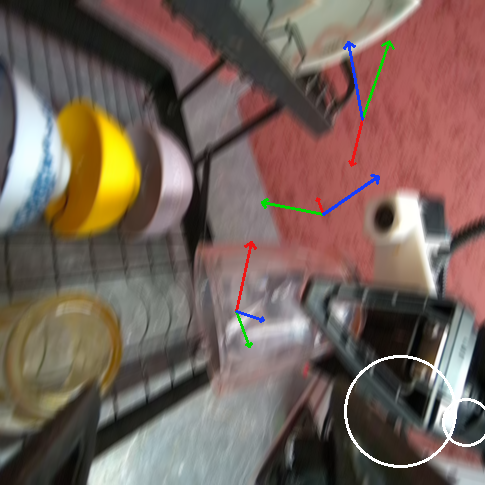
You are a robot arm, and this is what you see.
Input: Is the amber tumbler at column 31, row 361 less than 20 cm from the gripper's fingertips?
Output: Yep.
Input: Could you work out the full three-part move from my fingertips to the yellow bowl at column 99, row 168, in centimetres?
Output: Left by 8.5 cm / up by 4.1 cm / forward by 14.9 cm.
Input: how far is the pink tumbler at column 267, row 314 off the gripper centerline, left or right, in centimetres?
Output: Right by 2.8 cm.
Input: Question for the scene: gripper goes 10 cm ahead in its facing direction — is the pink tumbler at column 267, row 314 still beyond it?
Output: Nope.
